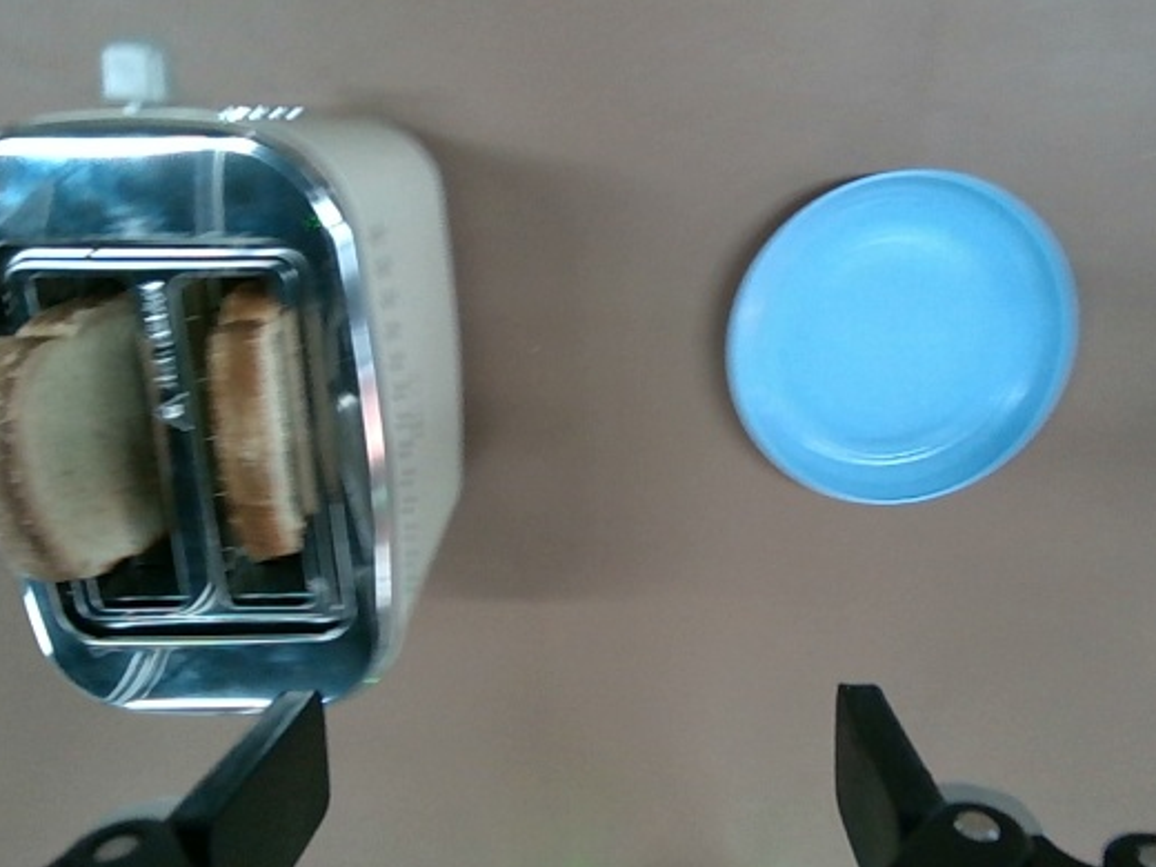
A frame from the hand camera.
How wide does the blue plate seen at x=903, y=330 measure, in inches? 8.0 in
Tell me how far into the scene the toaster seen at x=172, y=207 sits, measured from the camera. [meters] 0.303 m
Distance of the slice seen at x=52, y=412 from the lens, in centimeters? 30.0 cm
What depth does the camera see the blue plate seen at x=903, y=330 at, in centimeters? 50.8 cm
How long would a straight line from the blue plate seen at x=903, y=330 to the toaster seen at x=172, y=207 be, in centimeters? 38.2 cm
